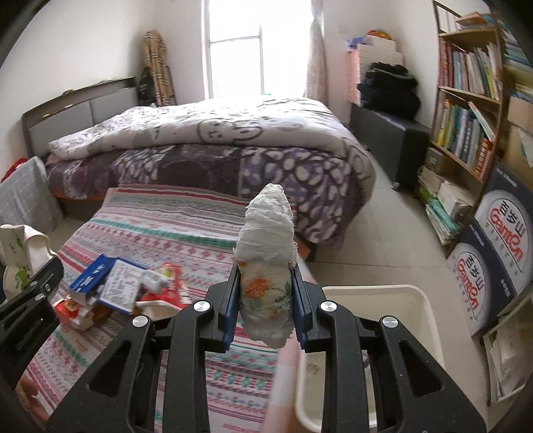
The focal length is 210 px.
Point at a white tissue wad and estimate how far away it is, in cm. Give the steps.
Pixel: (265, 251)
Endpoints: (239, 269), (294, 263)
Size in the image = sqrt((294 - 239)^2 + (269 - 263)^2) = 55 px
Real size: about 2.8 cm
Depth = focal length * real size / size in the image = 210 * 2.8 / 55 = 10.7 cm
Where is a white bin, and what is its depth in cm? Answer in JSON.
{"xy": [406, 302], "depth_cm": 28.5}
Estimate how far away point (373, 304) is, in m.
0.299
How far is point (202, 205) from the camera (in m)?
0.486
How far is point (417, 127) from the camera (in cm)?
88.0
